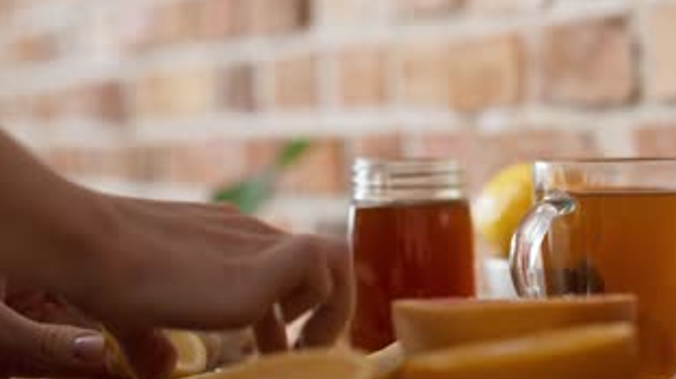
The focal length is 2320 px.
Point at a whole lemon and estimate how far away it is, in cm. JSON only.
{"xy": [503, 206], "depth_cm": 122.4}
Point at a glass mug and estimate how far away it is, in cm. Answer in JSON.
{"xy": [625, 245], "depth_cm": 106.5}
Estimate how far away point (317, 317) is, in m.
1.008
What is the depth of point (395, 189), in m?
1.180
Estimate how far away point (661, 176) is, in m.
1.077
